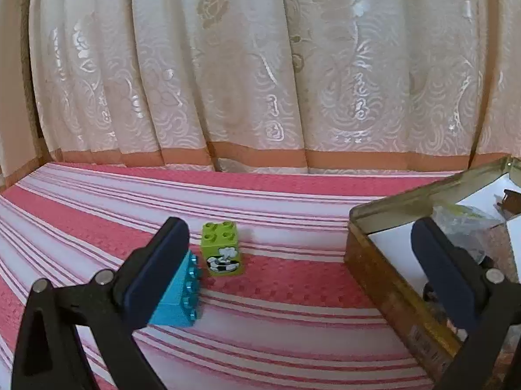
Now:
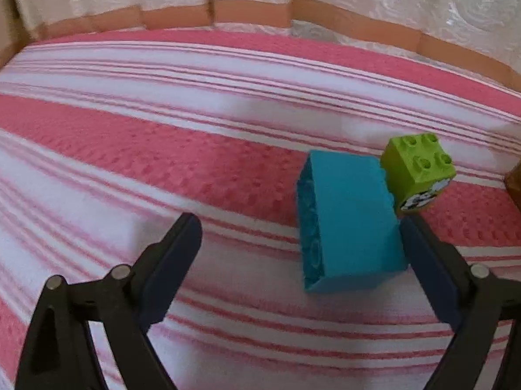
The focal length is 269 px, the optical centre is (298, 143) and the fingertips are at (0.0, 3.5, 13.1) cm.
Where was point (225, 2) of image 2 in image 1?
[167, 150]
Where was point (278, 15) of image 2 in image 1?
[198, 156]
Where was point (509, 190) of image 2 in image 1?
[346, 263]
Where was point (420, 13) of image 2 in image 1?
[293, 136]
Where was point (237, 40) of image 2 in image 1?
[174, 176]
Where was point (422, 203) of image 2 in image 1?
[229, 268]
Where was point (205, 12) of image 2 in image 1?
[158, 157]
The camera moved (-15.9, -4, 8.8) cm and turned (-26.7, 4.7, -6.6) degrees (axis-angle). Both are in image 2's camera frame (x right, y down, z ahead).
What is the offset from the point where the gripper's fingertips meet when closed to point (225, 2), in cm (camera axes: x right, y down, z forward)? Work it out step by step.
Match in image 1: (167, 150)
Lens distortion: too large to triangulate
Depth: about 25.6 cm
Right of the camera: about -7.9 cm
Down from the camera: about -15.3 cm
Offset = (right, down, depth) - fingertips = (-7.9, -15.3, 25.6) - (0.0, 3.5, 13.1) = (-7.9, -18.8, 12.5) cm
Between the fingers? no
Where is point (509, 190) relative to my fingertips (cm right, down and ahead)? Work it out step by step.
Match in image 1: (346, 263)
Lens distortion: too large to triangulate
Depth: about 16.7 cm
Right of the camera: about 17.2 cm
Down from the camera: about 3.9 cm
Offset = (right, down, depth) - fingertips = (17.2, 3.9, 16.7) - (0.0, 3.5, 13.1) = (17.2, 0.4, 3.6) cm
Between the fingers? no
